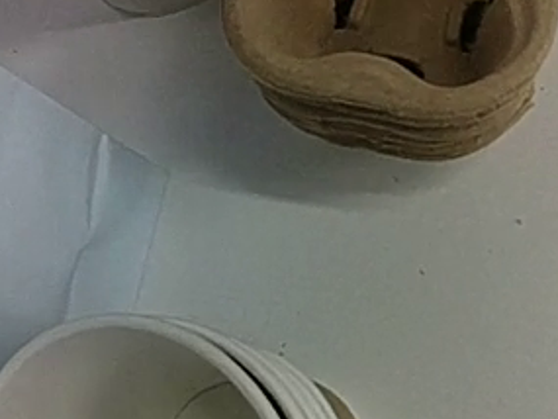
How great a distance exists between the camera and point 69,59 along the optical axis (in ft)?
1.140

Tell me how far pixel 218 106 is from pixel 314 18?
0.301 feet

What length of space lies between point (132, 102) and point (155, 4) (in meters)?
0.051

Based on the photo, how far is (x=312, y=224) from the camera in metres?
0.283

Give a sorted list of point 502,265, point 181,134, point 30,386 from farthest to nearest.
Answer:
point 181,134 > point 502,265 > point 30,386

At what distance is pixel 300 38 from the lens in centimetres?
22.5

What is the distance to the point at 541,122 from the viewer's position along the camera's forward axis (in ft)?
0.865

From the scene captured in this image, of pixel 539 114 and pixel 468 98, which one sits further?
pixel 539 114

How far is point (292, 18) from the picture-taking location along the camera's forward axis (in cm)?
22.1

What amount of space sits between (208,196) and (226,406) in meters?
0.111

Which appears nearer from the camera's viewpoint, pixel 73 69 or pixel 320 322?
pixel 320 322

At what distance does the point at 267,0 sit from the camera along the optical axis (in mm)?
213

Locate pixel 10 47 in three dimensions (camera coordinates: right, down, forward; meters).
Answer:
(-0.158, -0.097, 0.365)

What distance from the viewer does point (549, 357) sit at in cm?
24.1

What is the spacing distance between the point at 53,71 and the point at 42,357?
9.26 inches

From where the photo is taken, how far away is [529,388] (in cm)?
24.0

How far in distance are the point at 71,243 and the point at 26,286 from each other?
0.027 metres

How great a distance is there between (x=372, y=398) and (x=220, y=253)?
9.2 cm

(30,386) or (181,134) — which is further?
(181,134)

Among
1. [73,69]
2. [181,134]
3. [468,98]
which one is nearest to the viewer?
[468,98]

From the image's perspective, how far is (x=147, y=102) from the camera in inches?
12.76

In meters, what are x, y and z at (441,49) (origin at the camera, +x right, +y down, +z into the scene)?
(0.057, -0.058, 0.229)

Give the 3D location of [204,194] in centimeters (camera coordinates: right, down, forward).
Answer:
(-3.4, -0.7, 30.2)
